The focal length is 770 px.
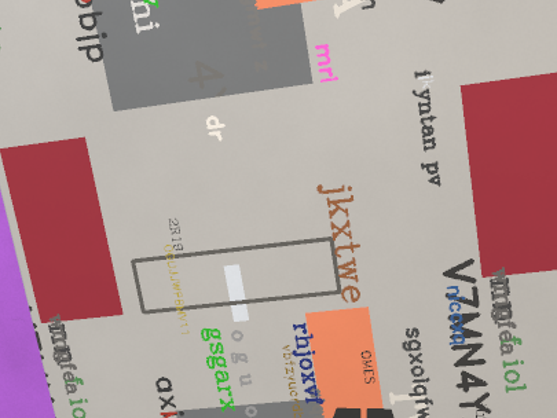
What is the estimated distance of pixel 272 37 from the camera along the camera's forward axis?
232 millimetres

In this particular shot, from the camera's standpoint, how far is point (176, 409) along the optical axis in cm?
26.9

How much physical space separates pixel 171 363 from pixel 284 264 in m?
0.053

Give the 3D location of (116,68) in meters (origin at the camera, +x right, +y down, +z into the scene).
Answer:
(-0.050, -0.044, 0.243)

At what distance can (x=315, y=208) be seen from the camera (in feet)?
0.796

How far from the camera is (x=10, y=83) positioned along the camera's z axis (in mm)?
251

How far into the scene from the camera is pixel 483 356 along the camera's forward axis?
0.803 ft

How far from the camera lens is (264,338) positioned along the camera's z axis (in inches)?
10.11

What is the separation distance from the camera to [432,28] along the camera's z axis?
22.3 centimetres

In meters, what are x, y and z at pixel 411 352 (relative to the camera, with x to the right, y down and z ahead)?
(0.043, 0.047, 0.249)

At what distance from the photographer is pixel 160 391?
10.56 inches
